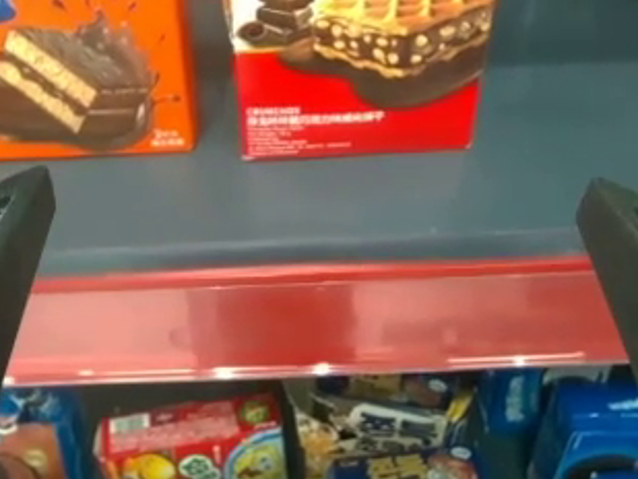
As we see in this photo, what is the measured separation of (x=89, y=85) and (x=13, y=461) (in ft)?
1.391

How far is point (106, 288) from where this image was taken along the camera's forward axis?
233mm

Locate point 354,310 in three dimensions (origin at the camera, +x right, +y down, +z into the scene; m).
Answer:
(0.012, 0.025, 0.243)

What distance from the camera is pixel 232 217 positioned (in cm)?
25.5

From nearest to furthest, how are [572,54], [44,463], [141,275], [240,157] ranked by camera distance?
1. [141,275]
2. [240,157]
3. [572,54]
4. [44,463]

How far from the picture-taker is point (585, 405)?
0.544m

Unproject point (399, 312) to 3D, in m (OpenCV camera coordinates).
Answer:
(0.028, 0.026, 0.245)

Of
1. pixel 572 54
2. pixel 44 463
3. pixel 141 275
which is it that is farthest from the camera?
pixel 44 463

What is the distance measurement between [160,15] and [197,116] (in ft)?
0.211

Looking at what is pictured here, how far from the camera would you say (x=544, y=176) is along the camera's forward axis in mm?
276

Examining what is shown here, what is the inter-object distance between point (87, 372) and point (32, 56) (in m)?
0.122

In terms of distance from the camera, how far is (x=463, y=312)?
0.247 meters

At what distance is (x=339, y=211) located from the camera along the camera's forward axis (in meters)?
0.258

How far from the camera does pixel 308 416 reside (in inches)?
20.71

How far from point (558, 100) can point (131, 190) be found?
200mm

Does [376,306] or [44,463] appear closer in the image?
[376,306]

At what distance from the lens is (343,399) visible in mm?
506

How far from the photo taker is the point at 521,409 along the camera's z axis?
62.6 centimetres

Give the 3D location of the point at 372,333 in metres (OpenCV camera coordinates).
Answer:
(0.019, 0.034, 0.247)

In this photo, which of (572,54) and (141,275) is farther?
(572,54)

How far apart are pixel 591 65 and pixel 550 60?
20 millimetres

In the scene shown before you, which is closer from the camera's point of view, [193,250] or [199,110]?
[193,250]

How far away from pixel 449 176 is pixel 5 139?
0.601ft
